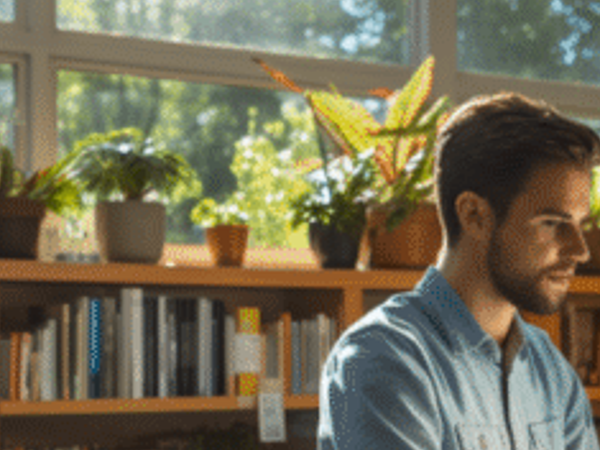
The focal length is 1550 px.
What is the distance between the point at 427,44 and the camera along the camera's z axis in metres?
4.66

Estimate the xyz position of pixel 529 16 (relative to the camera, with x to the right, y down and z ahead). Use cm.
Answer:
(70, -64, 481)

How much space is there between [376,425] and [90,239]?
7.11 ft

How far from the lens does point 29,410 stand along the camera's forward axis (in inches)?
141

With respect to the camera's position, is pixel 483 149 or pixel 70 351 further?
pixel 70 351

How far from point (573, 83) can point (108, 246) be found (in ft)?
5.70

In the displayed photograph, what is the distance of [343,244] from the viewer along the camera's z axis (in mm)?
3813

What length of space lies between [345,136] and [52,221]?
0.70 meters

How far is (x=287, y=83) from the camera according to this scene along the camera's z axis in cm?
390

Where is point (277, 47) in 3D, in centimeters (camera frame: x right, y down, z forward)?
(-5, -50, 455)

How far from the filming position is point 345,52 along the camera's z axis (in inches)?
182

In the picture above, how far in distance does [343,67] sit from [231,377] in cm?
114

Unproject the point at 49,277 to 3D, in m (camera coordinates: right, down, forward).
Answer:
(-0.52, 0.12, 3.57)

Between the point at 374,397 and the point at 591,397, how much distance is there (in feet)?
6.83

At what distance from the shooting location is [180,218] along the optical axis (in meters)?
4.39

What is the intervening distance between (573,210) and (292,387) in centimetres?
163

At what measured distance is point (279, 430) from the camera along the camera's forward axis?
12.2ft

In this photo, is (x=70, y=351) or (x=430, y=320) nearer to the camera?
(x=430, y=320)

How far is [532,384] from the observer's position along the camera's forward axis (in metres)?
2.41

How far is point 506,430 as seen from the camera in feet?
7.57
